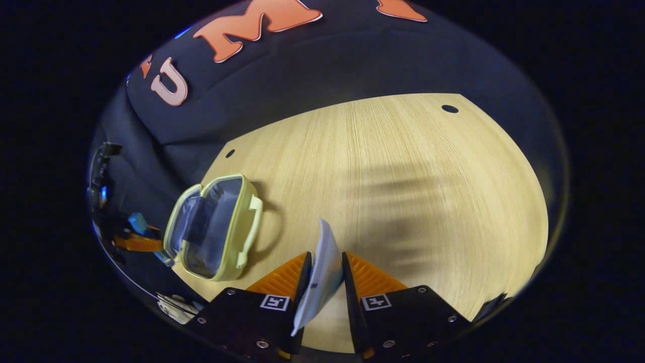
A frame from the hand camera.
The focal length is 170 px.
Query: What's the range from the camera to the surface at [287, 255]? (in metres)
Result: 0.273 metres.
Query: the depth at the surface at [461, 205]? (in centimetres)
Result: 20.4 centimetres.
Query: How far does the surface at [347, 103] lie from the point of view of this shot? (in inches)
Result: 19.6 inches.
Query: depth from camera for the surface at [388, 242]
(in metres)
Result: 0.227 metres.
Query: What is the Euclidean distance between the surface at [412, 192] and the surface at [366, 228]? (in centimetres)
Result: 11.0 centimetres.
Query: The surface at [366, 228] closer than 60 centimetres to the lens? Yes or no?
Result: Yes.
